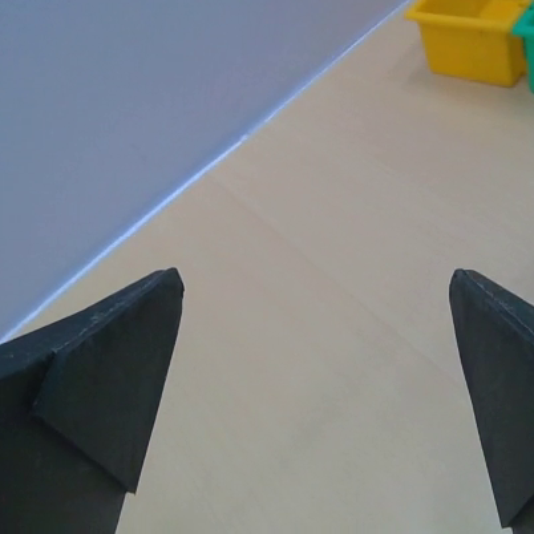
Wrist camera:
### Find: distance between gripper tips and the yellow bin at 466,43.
About 435 millimeters from the yellow bin at 466,43.

